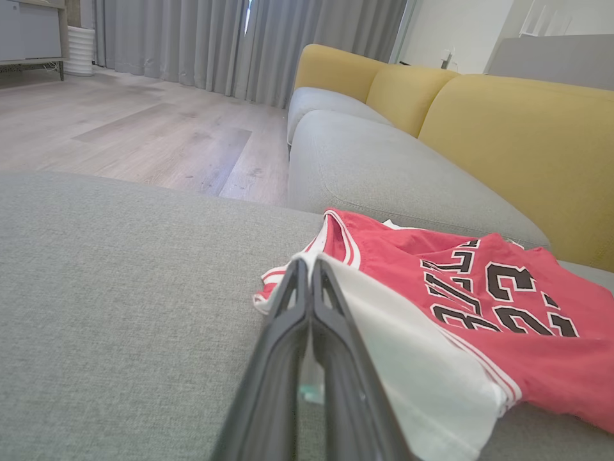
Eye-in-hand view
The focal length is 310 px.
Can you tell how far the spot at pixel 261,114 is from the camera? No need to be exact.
290 centimetres or so.
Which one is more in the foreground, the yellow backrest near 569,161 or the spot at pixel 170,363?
The spot at pixel 170,363, I think.
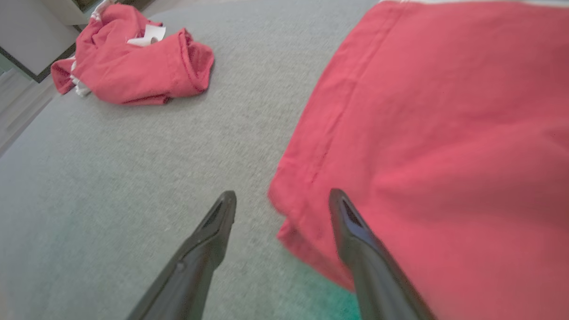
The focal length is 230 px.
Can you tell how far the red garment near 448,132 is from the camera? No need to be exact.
10 centimetres or so.
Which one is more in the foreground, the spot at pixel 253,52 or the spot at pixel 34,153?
The spot at pixel 253,52, I think.
